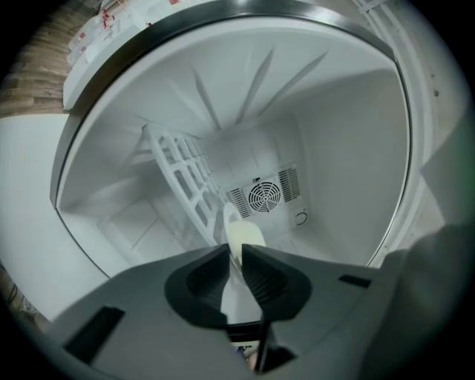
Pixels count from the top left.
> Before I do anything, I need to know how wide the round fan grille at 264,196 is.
0.079m
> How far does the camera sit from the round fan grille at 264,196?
0.264m
